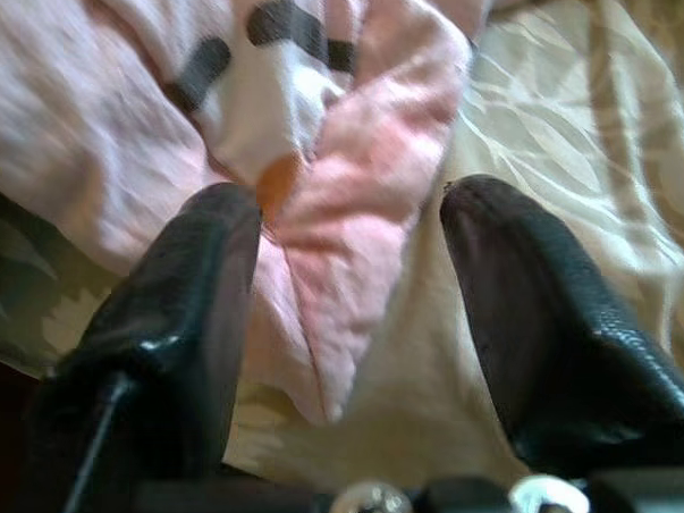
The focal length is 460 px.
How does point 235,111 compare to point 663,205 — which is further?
point 663,205

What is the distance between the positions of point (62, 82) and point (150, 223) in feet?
0.119

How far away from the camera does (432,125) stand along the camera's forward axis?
156 millimetres

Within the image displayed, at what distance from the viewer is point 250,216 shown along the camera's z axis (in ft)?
0.325

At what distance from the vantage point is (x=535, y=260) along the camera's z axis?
0.213 ft

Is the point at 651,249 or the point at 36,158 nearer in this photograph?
the point at 36,158

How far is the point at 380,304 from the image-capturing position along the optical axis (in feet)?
0.474

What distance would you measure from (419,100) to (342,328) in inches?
3.20

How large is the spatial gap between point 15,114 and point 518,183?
15.7 cm

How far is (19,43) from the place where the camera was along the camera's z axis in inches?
3.62

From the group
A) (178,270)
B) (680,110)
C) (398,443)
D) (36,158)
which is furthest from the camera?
(680,110)

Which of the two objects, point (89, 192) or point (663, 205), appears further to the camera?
point (663, 205)

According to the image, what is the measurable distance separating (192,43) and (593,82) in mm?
173

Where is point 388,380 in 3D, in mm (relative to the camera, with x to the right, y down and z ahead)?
(16, 42, 155)

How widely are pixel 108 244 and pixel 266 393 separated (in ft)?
0.251

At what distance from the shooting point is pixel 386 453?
0.166m

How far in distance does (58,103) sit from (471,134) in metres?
0.137

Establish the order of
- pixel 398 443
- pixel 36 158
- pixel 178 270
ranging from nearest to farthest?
pixel 178 270, pixel 36 158, pixel 398 443

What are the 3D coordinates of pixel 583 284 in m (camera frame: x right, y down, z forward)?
(0.032, 0.004, 0.061)

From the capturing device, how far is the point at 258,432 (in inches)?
6.73

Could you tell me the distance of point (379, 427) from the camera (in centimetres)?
16.1

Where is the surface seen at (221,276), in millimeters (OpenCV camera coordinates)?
(-17, 3, 66)

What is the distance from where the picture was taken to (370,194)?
5.69 inches
